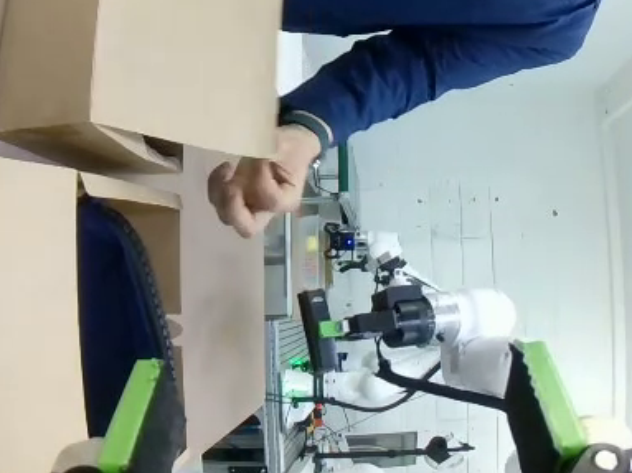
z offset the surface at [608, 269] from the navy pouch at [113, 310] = 10.2 ft.
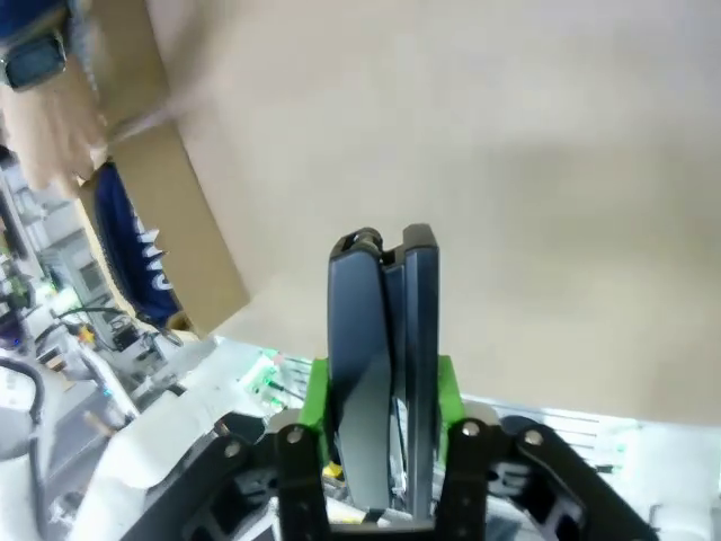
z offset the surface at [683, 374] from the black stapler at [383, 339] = 0.4 ft.
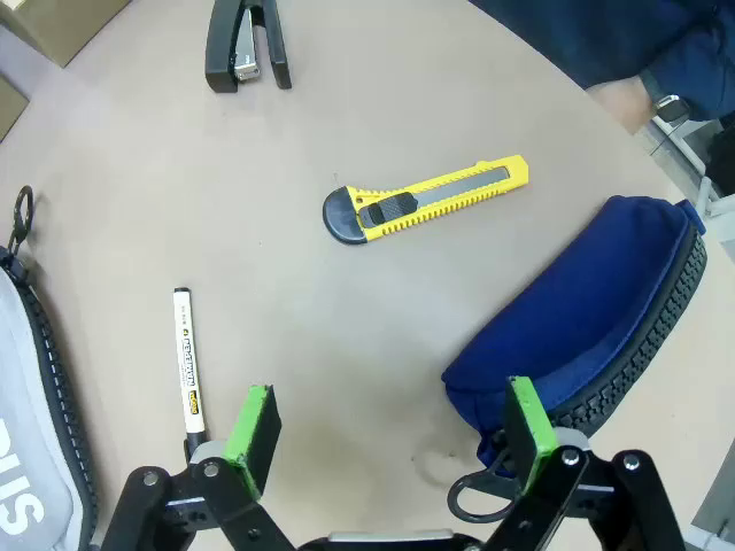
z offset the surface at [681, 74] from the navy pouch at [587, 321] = 0.2 ft.
